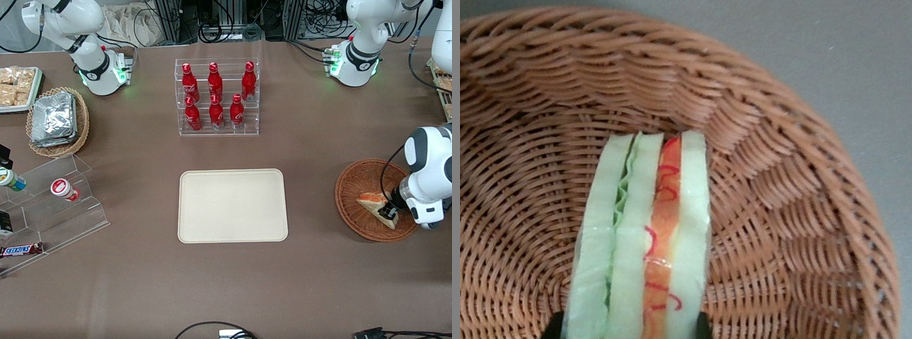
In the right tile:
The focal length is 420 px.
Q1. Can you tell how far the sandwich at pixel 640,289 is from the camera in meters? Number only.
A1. 0.144

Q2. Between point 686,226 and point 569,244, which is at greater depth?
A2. point 569,244

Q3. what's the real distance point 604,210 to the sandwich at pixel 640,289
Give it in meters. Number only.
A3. 0.037

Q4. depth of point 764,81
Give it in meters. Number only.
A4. 0.173

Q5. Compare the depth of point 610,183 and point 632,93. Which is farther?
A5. point 632,93

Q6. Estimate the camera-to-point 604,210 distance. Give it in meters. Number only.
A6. 0.164

